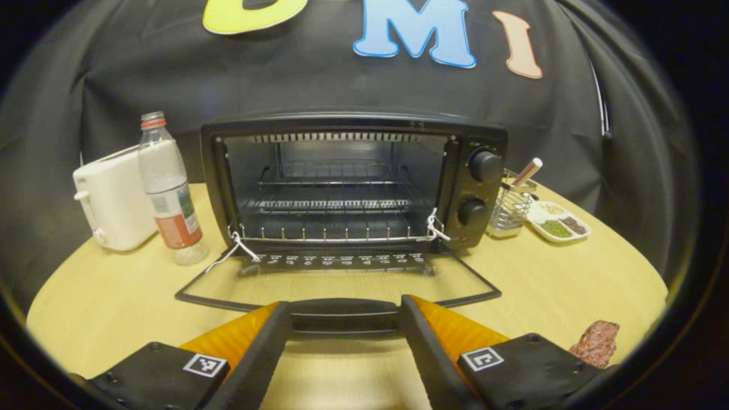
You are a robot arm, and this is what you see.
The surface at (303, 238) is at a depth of 31.1 centimetres.
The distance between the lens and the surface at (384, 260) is 32.4 centimetres.
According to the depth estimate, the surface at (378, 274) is 30.0 centimetres from the camera.
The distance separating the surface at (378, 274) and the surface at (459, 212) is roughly 13.7 centimetres.
